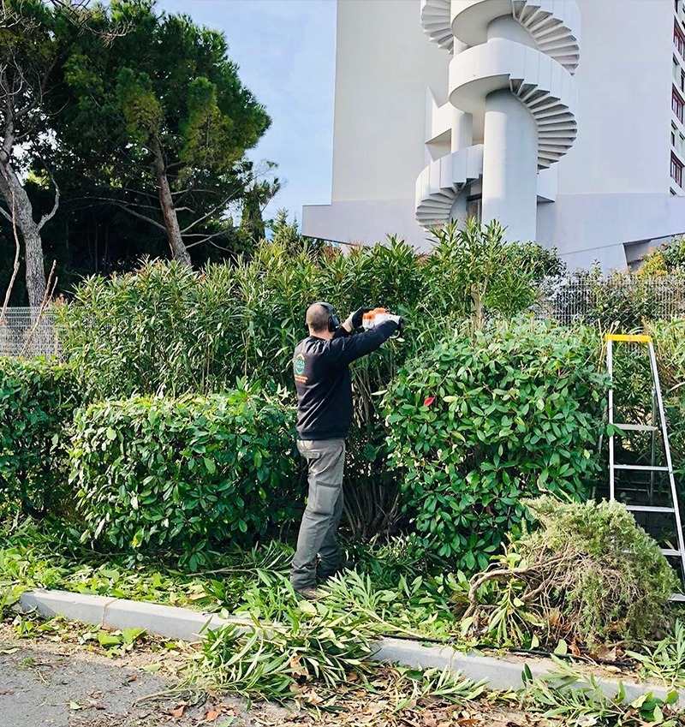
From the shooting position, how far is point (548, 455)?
14.9ft

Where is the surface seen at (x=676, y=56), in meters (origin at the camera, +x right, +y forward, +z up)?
(18.38, 39.84, 16.90)

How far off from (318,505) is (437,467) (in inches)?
32.1

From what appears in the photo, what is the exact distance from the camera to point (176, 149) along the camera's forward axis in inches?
930

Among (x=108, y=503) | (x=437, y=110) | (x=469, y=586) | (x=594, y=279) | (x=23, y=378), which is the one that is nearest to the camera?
(x=469, y=586)

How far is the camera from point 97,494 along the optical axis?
516cm

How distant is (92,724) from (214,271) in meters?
3.64

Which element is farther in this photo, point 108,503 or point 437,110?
point 437,110

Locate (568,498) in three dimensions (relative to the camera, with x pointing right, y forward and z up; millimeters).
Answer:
(1388, 4441, -829)

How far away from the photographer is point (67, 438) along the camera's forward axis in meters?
6.18

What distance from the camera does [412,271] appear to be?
5.53 m

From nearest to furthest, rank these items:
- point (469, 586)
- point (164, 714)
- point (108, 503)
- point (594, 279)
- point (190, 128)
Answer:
1. point (164, 714)
2. point (469, 586)
3. point (108, 503)
4. point (594, 279)
5. point (190, 128)

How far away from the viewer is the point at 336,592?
4555mm

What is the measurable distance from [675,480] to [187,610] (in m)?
3.48

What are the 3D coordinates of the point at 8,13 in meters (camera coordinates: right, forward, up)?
(-9.09, 19.77, 9.55)

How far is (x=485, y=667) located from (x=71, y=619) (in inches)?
102

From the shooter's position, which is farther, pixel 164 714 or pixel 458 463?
pixel 458 463

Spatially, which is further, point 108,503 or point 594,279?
point 594,279

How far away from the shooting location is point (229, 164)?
2391 cm

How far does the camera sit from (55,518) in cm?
616

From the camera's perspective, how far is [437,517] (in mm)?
4676

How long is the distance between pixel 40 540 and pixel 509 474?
3.67 meters

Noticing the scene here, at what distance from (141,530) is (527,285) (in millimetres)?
3511
